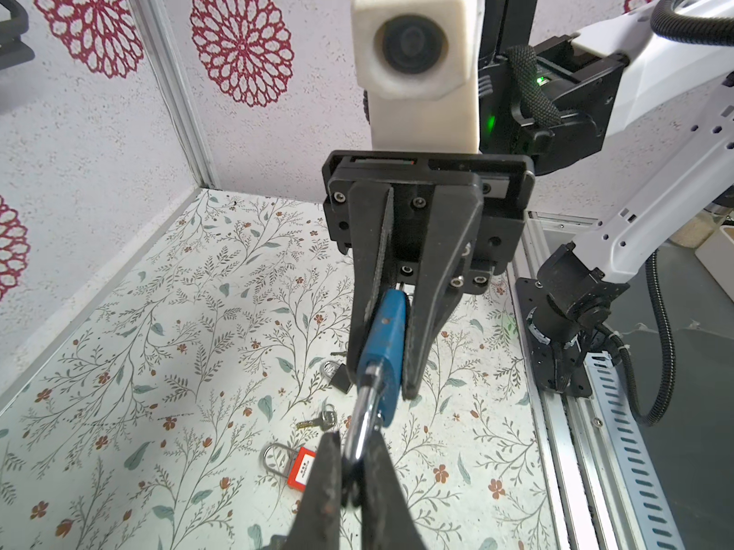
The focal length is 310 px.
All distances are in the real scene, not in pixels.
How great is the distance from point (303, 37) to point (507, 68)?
1.691 feet

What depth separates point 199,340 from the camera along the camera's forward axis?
0.48 metres

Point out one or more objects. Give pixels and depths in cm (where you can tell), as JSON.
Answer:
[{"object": "orange padlock", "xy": [303, 468]}, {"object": "black padlock", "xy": [341, 379]}, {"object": "steel shackle", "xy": [362, 431], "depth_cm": 8.6}]

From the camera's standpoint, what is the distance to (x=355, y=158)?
0.531 feet

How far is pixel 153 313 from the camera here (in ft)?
1.66

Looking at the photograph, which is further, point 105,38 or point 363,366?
point 105,38

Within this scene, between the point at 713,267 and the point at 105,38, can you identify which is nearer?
the point at 105,38

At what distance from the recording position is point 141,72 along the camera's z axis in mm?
585

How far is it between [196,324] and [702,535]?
0.68 m

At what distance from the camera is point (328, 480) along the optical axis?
0.07 metres

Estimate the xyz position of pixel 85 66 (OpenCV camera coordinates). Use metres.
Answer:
(-0.464, -0.323, 0.480)

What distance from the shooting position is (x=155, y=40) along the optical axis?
1.907 ft

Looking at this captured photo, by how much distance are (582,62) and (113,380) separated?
62.0 cm

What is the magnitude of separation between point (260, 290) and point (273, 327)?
8.1cm

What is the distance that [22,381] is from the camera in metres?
0.42

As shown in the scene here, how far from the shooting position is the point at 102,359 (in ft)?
1.47

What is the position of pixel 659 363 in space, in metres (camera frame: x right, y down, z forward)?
(0.432, 0.123, 0.483)

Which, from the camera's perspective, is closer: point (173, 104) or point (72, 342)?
point (72, 342)
